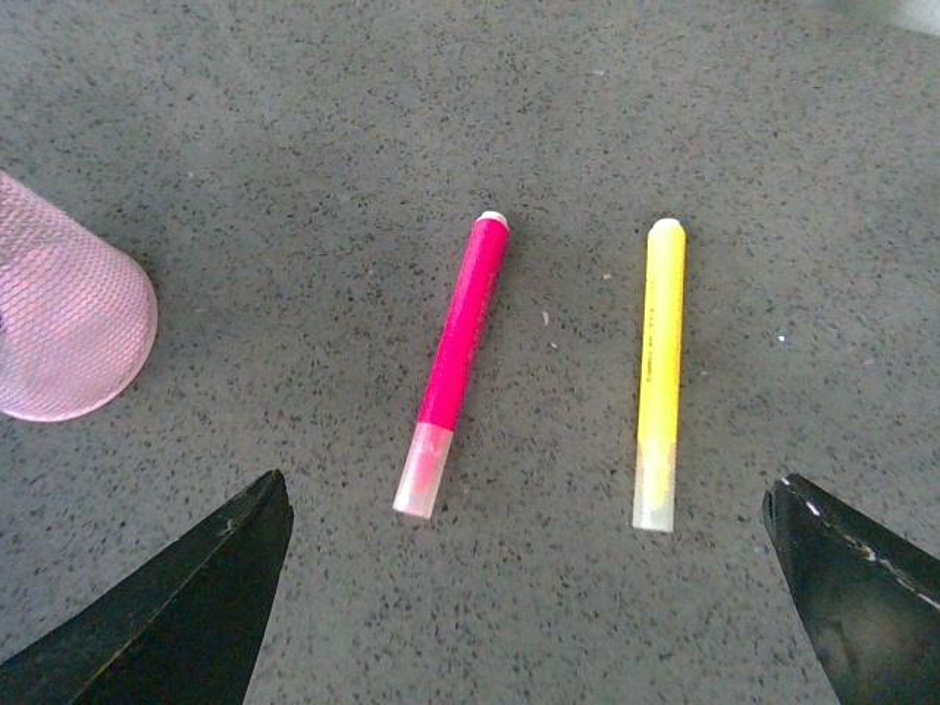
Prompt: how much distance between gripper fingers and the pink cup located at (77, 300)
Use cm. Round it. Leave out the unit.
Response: 18

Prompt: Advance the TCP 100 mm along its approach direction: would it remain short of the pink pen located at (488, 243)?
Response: Yep.

